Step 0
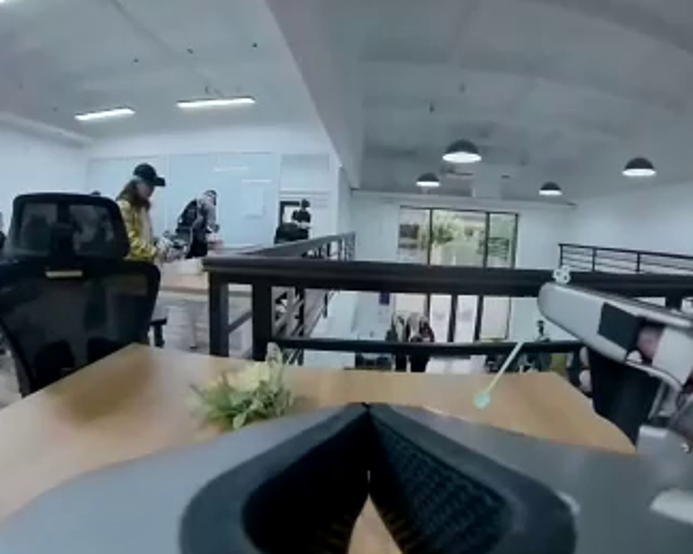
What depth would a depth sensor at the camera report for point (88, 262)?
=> 0.8 meters
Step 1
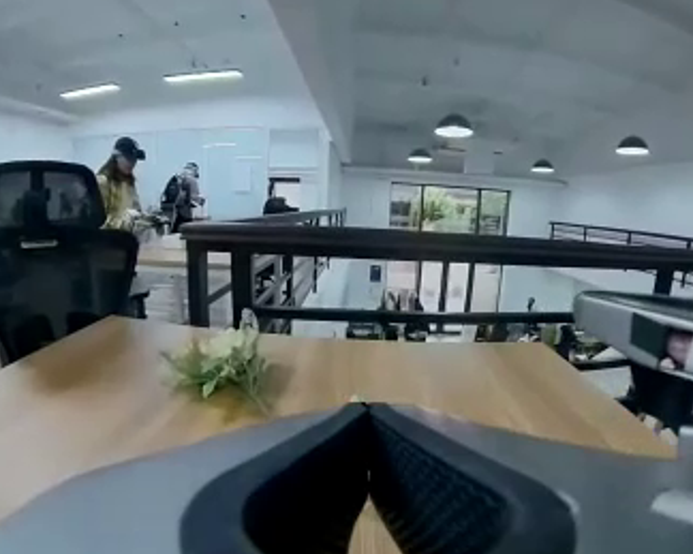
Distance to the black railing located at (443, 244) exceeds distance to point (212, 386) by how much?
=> 0.3 meters
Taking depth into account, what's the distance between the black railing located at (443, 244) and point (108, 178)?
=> 2.2 meters
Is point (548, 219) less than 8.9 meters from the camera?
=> Yes
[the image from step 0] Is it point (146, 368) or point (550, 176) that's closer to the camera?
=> Point (146, 368)
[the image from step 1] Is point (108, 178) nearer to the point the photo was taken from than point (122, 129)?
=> Yes
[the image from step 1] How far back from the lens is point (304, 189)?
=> 5.3 meters
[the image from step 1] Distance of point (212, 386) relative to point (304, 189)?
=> 5.1 meters
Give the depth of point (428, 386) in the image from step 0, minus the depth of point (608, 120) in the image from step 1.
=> -3.9 meters
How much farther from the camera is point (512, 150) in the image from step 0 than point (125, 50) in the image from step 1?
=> 1.5 meters
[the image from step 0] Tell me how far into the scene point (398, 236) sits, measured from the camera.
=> 6.2 meters
